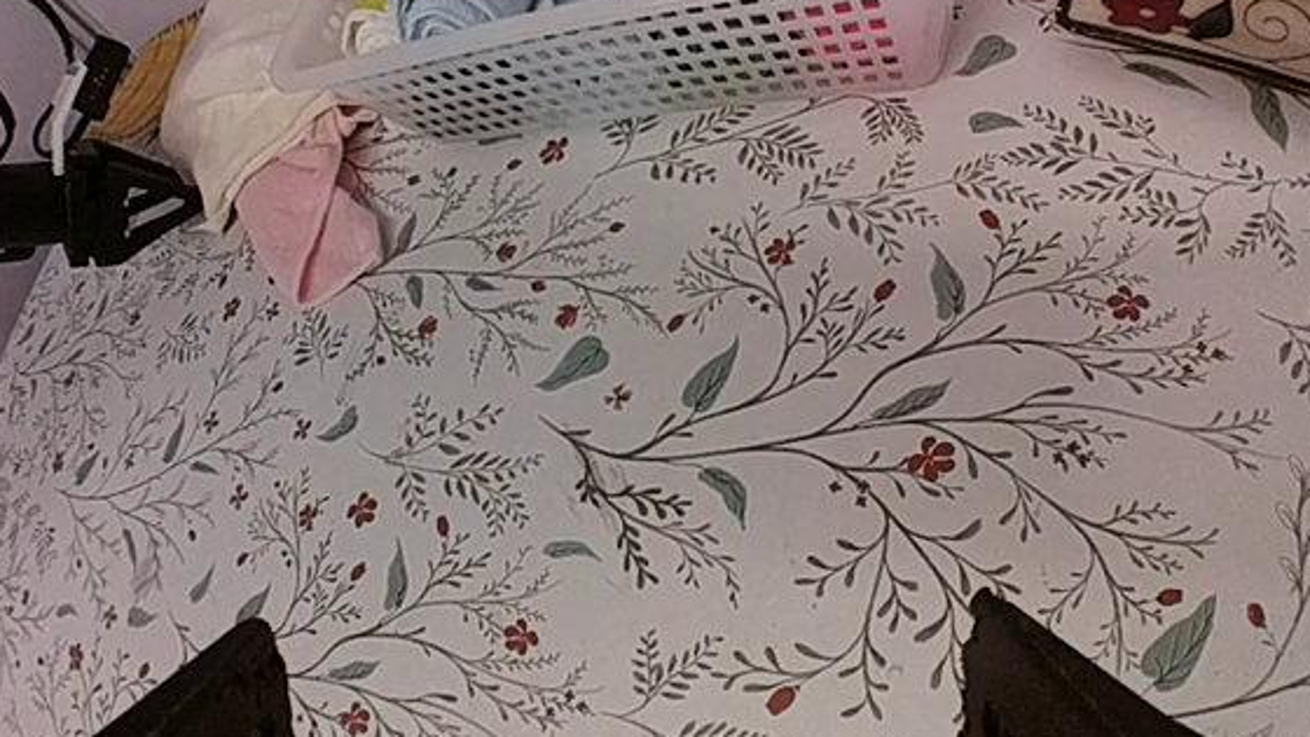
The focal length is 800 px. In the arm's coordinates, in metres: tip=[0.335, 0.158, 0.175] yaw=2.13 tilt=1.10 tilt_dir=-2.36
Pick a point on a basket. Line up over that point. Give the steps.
Basket: pixel (838, 24)
Going straight down, the gripper lands at: (848, 702)
Offset right in the picture: about 0.046 m
Offset up in the picture: about 0.217 m
Picture right, in the arm's axes = (cos(yaw), sin(yaw)) = (cos(2.13), sin(2.13)) = (-0.531, 0.848)
Picture up, in the arm's axes = (-sin(yaw), cos(yaw)) = (-0.848, -0.531)
Move = offset right * picture right + offset up * picture up = 0.046 * (-0.531, 0.848) + 0.217 * (-0.848, -0.531) = (-0.208, -0.076) m
Goal = tip + move = (0.335, 0.158) + (-0.208, -0.076) = (0.127, 0.082) m
Length of the move = sqrt((-0.208)^2 + (-0.076)^2) = 0.221 m
Already lined up (within 0.02 m)? 0.221 >= 0.02, so no
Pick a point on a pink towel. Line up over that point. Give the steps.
Pink towel: pixel (314, 235)
Going straight down, the gripper lands at: (848, 702)
Offset right in the picture: about -0.261 m
Offset up in the picture: about 0.259 m
Picture right, in the arm's axes = (cos(yaw), sin(yaw)) = (cos(2.13), sin(2.13)) = (-0.531, 0.848)
Picture up, in the arm's axes = (-sin(yaw), cos(yaw)) = (-0.848, -0.531)
Move = offset right * picture right + offset up * picture up = -0.261 * (-0.531, 0.848) + 0.259 * (-0.848, -0.531) = (-0.081, -0.359) m
Goal = tip + move = (0.335, 0.158) + (-0.081, -0.359) = (0.254, -0.201) m
Length of the move = sqrt((-0.081)^2 + (-0.359)^2) = 0.368 m
Already lined up (within 0.02 m)? 0.368 >= 0.02, so no
